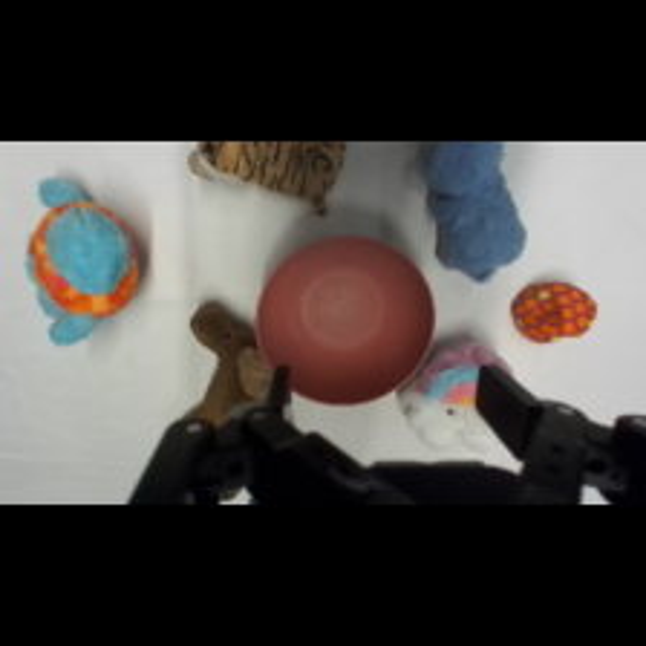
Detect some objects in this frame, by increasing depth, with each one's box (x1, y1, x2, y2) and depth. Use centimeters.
- tiger striped plush toy: [190, 141, 346, 216]; 29.9 cm
- blue orange turtle plush: [29, 179, 138, 346]; 31.5 cm
- blue plush toy: [424, 141, 528, 283]; 32.3 cm
- orange patterned plush ball: [513, 283, 597, 343]; 34.9 cm
- brown plush toy: [187, 303, 271, 427]; 36.6 cm
- rainbow plush toy: [398, 343, 510, 453]; 38.0 cm
- pink bowl: [257, 236, 435, 404]; 39.8 cm

